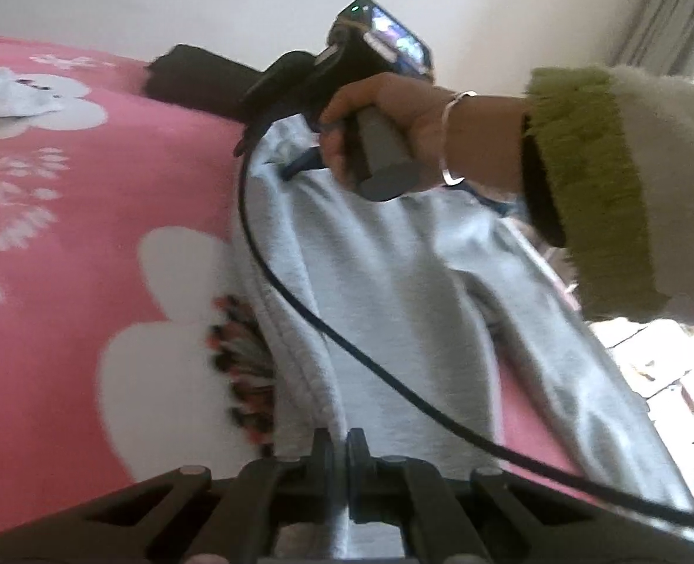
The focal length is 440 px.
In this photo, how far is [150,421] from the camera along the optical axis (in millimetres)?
166

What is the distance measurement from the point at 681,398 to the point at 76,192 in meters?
2.993

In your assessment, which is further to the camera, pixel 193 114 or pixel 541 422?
pixel 193 114

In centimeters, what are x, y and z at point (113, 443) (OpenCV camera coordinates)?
(-9.3, 6.2, 14.9)

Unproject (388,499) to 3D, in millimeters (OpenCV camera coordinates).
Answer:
(9, 46, 86)

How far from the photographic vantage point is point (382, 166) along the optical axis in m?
0.255

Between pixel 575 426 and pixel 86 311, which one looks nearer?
pixel 86 311

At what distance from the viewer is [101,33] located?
1184 millimetres

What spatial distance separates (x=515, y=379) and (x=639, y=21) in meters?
1.890

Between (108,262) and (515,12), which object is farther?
(515,12)

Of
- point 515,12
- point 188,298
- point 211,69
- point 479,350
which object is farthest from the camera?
point 515,12

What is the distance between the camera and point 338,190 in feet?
1.419

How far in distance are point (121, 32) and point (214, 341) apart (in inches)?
59.53

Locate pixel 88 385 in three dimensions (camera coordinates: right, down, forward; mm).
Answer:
(-111, 41, 163)

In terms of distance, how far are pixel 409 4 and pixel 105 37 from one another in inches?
41.52

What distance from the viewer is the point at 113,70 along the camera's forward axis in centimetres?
52.3

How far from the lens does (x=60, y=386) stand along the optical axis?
6.10 inches

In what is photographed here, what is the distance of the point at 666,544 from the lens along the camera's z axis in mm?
51

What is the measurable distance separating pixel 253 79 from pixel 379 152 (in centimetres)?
47.6

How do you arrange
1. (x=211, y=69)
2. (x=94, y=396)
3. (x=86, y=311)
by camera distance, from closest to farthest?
(x=94, y=396), (x=86, y=311), (x=211, y=69)

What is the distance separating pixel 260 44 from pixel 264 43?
1.6 cm

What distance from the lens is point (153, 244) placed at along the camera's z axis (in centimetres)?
25.9

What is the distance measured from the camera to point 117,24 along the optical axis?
3.881ft
